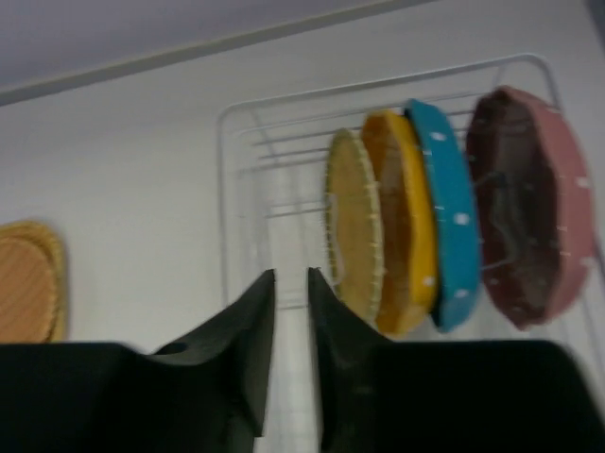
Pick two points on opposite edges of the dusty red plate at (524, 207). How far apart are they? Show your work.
Physical size ≈ 16.1 cm
Opposite edges: (517, 89), (549, 320)
Size in the image = √((549 - 517)² + (320 - 89)²) = 233 px
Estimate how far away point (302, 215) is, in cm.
44.6
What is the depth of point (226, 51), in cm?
53.1
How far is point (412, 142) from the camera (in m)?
0.248
